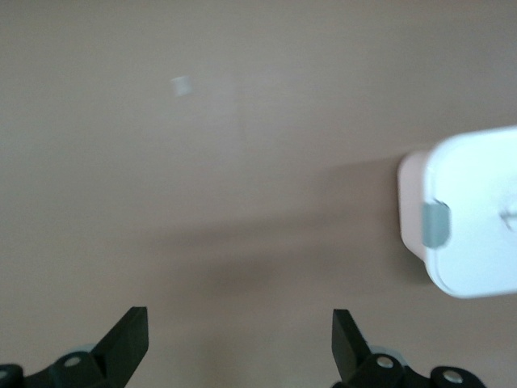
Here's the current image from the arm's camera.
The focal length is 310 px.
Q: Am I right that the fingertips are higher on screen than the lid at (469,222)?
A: No
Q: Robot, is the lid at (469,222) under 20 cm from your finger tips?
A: No
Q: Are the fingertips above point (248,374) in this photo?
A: Yes
